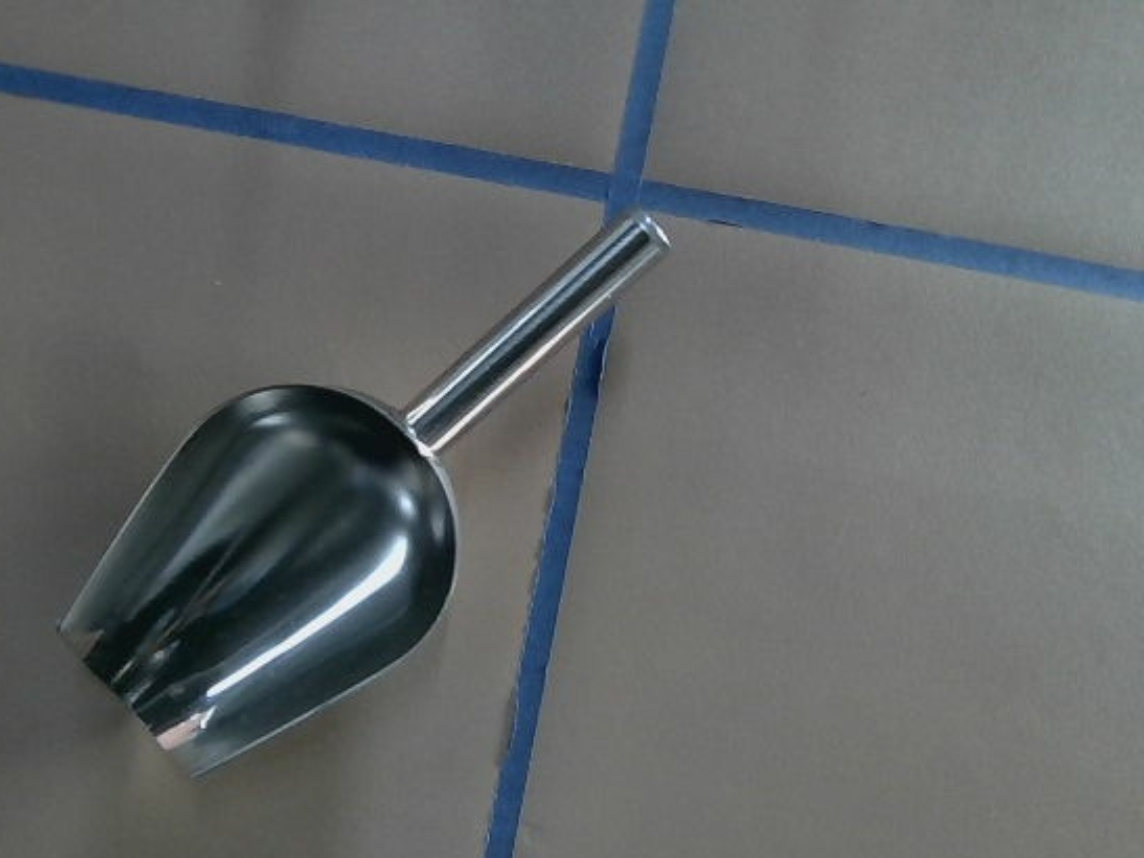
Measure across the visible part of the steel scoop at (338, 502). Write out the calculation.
Physical size ≈ 23.2 cm
Endpoints: (133, 708), (621, 220)
Apparent size = √((621 - 133)² + (708 - 220)²) = 690 px
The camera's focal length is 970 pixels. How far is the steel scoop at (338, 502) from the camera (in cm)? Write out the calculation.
Distance from the camera = focal length · physical size / apparent size = 970 · 23.2 / 690 = 32.6 cm
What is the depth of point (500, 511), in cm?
34.2
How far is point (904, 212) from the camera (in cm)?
33.6
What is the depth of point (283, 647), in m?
0.322
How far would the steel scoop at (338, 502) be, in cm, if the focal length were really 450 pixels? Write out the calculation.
Distance from the camera = focal length · physical size / apparent size = 450 · 23.2 / 690 = 15.1 cm
